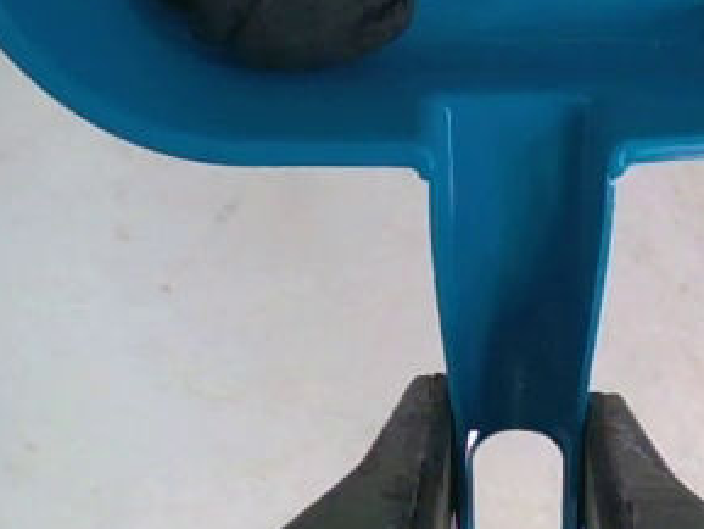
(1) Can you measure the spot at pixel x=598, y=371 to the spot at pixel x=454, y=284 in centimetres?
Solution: 24.5 centimetres
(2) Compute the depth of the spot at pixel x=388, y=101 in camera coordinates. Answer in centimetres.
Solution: 12.0 centimetres
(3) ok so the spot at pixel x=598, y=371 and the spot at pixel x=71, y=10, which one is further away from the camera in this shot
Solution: The spot at pixel x=598, y=371
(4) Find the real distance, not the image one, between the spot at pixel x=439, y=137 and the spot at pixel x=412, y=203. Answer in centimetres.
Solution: 23.7 centimetres
